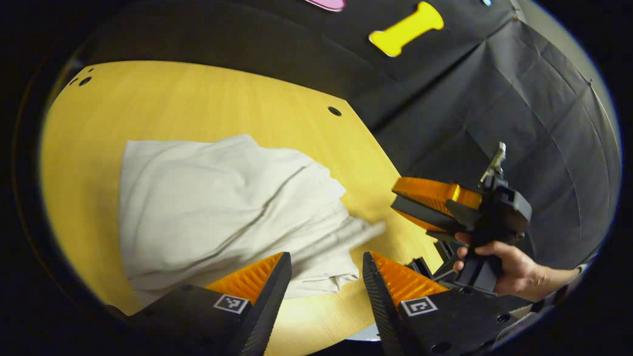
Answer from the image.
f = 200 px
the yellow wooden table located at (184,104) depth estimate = 12 in
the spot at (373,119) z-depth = 32 in
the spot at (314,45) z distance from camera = 16 in
